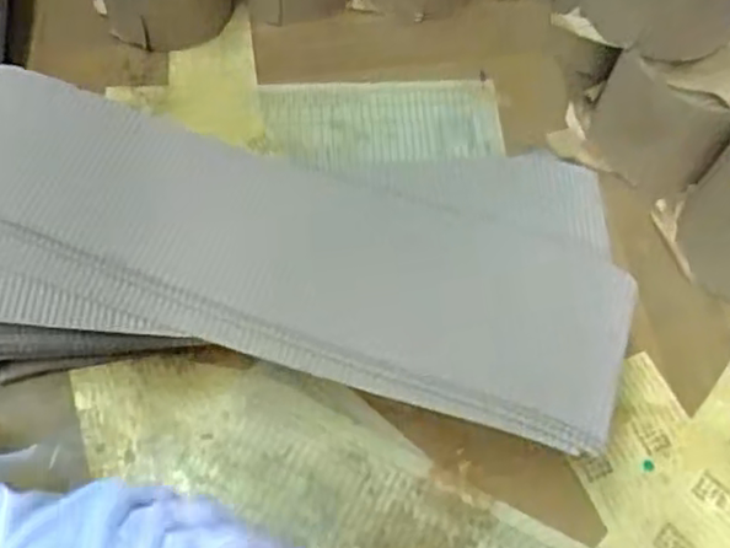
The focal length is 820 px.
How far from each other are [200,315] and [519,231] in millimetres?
175

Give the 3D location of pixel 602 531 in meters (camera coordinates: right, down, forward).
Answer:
(0.132, 0.142, 0.481)

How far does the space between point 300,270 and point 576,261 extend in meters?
0.146

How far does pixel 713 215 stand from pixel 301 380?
0.287 m

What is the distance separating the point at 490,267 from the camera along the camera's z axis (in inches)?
17.12

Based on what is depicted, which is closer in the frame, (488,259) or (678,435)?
(488,259)

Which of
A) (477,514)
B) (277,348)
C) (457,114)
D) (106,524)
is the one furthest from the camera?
(457,114)

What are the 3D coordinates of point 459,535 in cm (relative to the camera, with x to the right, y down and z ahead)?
(5.2, 14.4, 47.5)

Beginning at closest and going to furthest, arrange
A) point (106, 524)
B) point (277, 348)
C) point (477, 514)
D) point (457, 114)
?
point (106, 524) → point (277, 348) → point (477, 514) → point (457, 114)

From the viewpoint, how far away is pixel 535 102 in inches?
24.07

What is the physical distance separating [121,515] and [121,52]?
1.242 ft

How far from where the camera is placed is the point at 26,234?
44.8cm

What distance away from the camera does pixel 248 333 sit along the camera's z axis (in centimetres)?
43.3

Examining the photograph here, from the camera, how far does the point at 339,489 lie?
0.484m

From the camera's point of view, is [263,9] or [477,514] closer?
[477,514]

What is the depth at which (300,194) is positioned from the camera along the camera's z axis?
464 mm

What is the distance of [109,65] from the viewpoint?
0.605 m

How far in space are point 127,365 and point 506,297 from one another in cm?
24.2

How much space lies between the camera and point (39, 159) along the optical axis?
0.466m

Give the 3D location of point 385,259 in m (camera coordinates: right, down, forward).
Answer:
(0.011, -0.008, 0.444)

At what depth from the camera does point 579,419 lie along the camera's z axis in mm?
405

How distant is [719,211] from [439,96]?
0.693 feet

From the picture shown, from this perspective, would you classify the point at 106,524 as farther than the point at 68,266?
No
